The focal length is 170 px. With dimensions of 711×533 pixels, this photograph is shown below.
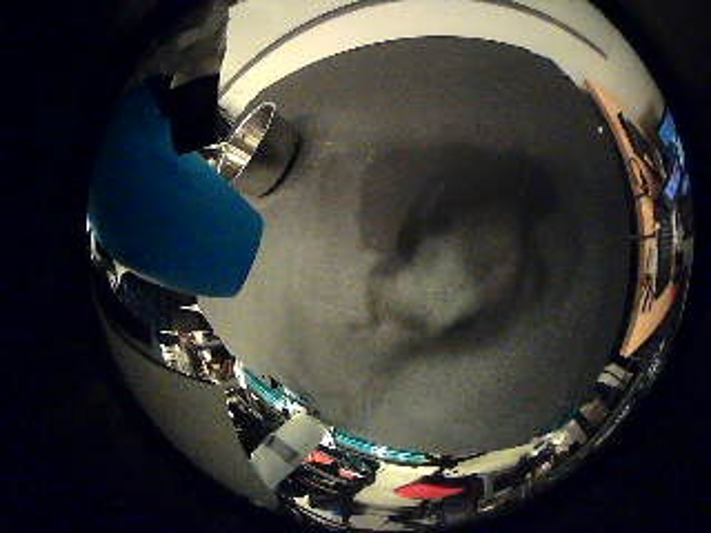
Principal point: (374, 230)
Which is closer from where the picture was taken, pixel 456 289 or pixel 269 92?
pixel 456 289

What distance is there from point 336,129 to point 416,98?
0.499 feet

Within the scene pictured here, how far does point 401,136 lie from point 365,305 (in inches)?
9.44

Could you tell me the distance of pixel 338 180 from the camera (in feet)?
0.810

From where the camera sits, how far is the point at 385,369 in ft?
0.568

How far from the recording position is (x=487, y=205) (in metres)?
0.182

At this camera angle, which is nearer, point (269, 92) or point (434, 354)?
point (434, 354)

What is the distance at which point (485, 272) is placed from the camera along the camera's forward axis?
16.8 centimetres

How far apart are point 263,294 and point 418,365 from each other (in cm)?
27.7

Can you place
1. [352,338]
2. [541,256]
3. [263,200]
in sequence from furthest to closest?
[263,200], [352,338], [541,256]

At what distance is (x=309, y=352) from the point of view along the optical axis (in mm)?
202

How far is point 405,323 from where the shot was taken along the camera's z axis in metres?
0.181

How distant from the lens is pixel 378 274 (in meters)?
0.202

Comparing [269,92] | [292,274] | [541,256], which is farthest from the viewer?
[269,92]

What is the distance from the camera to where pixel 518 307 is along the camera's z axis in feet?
0.488

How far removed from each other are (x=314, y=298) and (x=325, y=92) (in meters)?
0.446

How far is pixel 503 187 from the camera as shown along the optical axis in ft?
0.592

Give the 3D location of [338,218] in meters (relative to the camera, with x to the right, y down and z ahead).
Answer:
(-0.067, -0.011, 0.233)

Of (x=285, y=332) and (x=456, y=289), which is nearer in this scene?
(x=456, y=289)

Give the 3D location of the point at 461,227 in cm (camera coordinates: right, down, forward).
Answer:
(8.6, 0.1, 18.6)

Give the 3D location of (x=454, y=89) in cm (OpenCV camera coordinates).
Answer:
(11.8, -23.8, 23.1)

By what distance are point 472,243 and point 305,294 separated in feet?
0.766

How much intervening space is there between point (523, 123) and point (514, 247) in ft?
0.651
